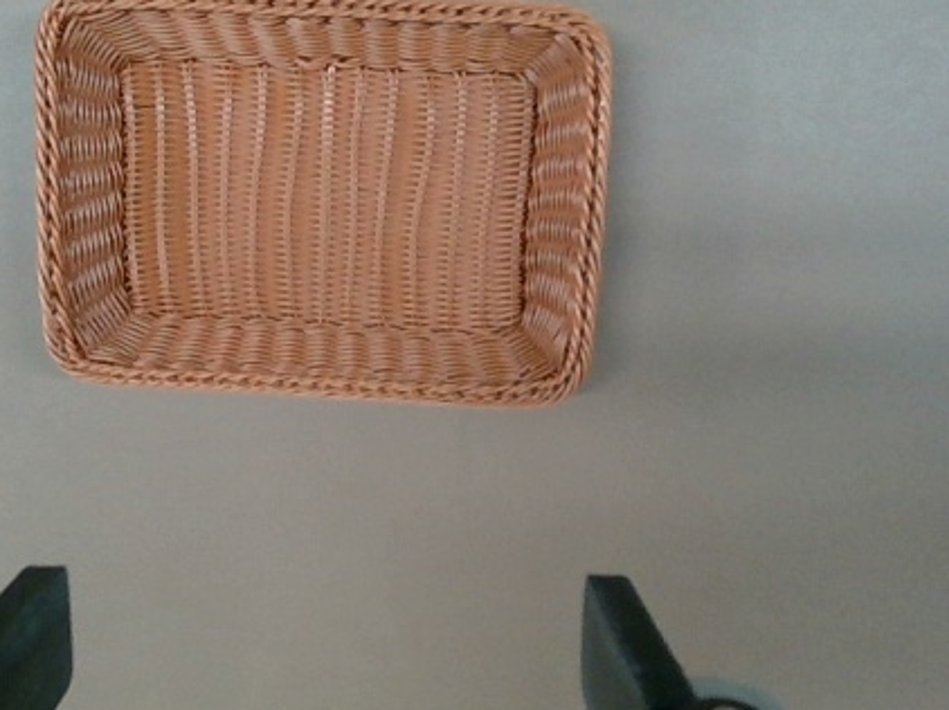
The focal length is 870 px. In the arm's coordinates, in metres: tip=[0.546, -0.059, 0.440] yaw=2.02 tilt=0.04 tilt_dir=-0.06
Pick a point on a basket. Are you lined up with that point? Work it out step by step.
Basket: pixel (313, 192)
Where the gripper would land: (381, 304)
Offset right in the picture ≈ -0.044 m
Offset up in the picture ≈ 0.078 m
Picture right, in the arm's axes = (cos(yaw), sin(yaw)) = (cos(2.02), sin(2.02)) = (-0.434, 0.901)
Picture up, in the arm's axes = (-sin(yaw), cos(yaw)) = (-0.901, -0.434)
Move = offset right * picture right + offset up * picture up = -0.044 * (-0.434, 0.901) + 0.078 * (-0.901, -0.434) = (-0.051, -0.073) m
Goal = tip + move = (0.546, -0.059) + (-0.051, -0.073) = (0.495, -0.132) m
Distance to move = sqrt((-0.051)^2 + (-0.073)^2) = 0.089 m
Lined up (within 0.02 m)? 0.089 >= 0.02, so no
